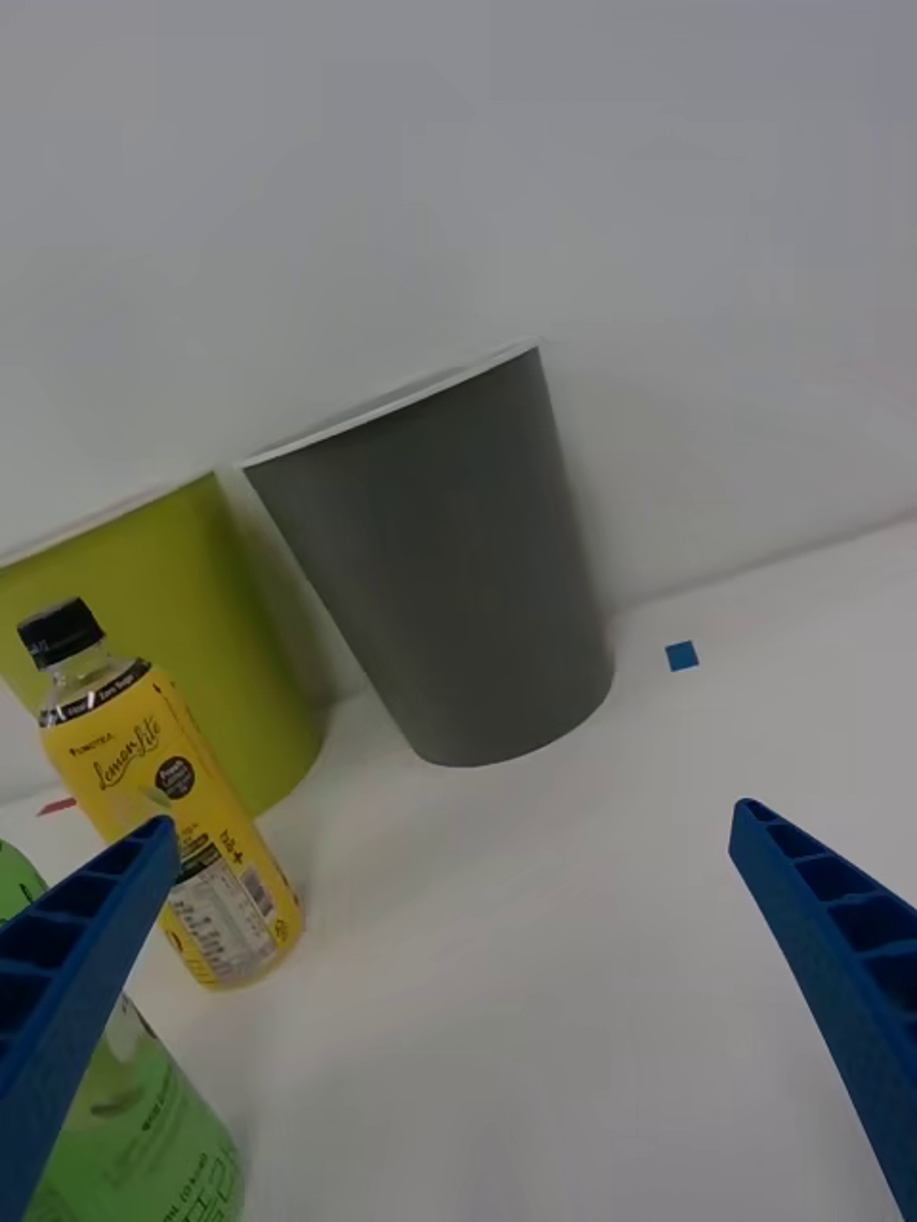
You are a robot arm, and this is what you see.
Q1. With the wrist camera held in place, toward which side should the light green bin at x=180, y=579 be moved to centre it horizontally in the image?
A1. right

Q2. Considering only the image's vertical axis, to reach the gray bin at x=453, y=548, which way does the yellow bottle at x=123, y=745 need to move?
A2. up

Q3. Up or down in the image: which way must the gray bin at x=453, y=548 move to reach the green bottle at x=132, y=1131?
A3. down

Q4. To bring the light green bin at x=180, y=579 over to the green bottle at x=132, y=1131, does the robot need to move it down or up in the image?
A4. down

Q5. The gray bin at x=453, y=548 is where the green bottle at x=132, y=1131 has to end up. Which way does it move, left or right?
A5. right

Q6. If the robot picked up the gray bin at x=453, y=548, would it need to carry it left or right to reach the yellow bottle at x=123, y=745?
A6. left

